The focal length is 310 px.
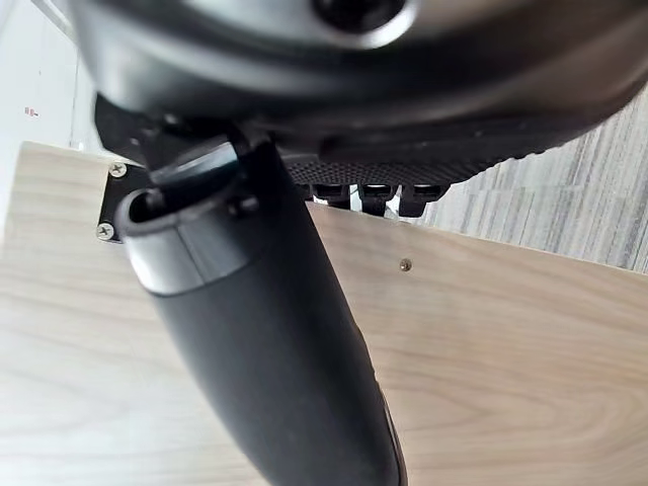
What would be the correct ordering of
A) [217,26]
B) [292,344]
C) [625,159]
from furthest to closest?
[625,159] > [292,344] > [217,26]

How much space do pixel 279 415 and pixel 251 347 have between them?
1.7 centimetres

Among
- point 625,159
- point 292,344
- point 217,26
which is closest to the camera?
point 217,26

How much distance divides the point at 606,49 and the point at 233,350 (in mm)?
78

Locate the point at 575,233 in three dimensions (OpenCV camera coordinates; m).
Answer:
(0.582, -0.031, 0.730)

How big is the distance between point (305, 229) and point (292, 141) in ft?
0.06

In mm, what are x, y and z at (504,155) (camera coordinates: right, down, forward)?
(37, -19, 65)

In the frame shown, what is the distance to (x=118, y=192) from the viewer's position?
4.73 inches

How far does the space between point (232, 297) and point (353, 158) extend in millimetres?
38

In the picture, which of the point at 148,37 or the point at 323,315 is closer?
the point at 148,37

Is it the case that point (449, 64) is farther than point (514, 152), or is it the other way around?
point (514, 152)

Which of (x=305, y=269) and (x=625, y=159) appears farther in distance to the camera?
(x=625, y=159)

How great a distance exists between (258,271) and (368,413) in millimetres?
46

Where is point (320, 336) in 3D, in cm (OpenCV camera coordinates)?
(-0.2, 1.9, 6.3)

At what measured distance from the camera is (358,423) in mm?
71

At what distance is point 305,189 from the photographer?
0.12m

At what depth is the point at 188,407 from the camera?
0.416 ft

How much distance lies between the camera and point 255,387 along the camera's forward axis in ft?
0.20

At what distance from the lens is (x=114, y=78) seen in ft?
0.15

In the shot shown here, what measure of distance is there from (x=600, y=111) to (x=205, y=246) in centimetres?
7.5

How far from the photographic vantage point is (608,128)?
0.71 m

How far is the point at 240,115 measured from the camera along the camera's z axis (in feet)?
0.17

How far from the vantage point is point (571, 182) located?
756 millimetres
